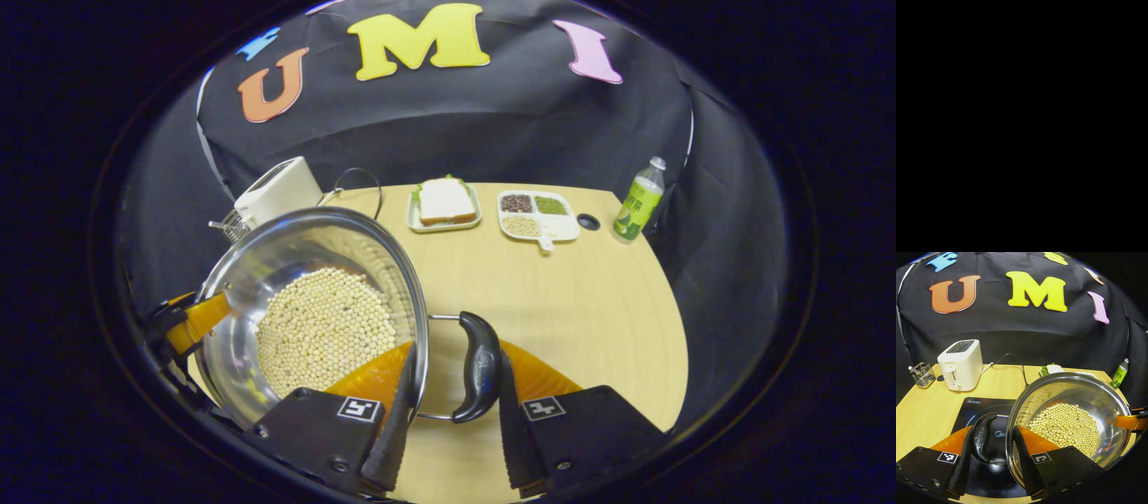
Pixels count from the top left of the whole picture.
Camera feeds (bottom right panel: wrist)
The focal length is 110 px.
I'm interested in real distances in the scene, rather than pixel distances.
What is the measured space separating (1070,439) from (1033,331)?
1.838 feet

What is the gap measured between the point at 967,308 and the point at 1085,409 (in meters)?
0.674

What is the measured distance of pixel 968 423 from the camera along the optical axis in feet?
0.727

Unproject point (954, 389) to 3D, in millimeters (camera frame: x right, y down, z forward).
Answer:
(-243, 49, 352)

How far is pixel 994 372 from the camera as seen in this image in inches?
19.92

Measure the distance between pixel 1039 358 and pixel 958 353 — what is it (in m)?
0.459

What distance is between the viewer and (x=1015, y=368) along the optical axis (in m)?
0.556

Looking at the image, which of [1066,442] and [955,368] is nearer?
[1066,442]

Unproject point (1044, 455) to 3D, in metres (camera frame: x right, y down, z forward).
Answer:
(0.023, 0.069, 0.069)

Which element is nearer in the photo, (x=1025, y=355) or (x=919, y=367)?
(x=919, y=367)

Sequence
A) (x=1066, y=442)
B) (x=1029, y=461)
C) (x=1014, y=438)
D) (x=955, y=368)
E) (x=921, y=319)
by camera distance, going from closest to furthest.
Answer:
(x=1029, y=461) < (x=1014, y=438) < (x=1066, y=442) < (x=955, y=368) < (x=921, y=319)

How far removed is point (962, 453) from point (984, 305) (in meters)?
0.632

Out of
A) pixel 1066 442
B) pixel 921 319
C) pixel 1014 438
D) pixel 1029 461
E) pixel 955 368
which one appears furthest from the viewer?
pixel 921 319

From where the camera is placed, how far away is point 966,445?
0.265ft

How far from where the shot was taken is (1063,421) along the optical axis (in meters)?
0.206

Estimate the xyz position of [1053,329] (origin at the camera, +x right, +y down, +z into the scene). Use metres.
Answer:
(0.193, -0.303, 0.560)

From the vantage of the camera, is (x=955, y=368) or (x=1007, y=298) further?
(x=1007, y=298)

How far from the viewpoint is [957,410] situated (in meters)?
0.299

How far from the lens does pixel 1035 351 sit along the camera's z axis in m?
0.620

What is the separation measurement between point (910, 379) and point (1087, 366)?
124.4 cm

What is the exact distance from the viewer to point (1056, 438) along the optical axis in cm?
17.2

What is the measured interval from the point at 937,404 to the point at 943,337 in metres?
0.424

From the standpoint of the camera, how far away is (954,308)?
396 millimetres
